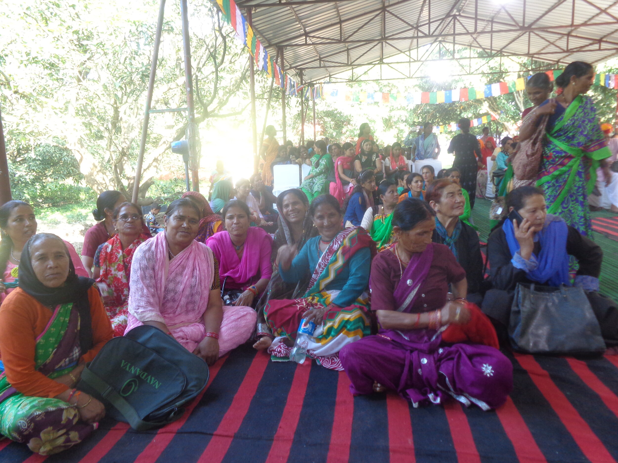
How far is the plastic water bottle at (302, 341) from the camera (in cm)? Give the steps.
Opposite edges: (310, 321), (297, 362)
Physical span ≈ 26.4 cm
Span in pixels = √((310 - 297)² + (362 - 321)²) = 43 px
Focal length ≈ 430 px
Distance from the camera = focal length × physical span / span in pixels = 430 × 26.4 / 43 = 264.0 cm
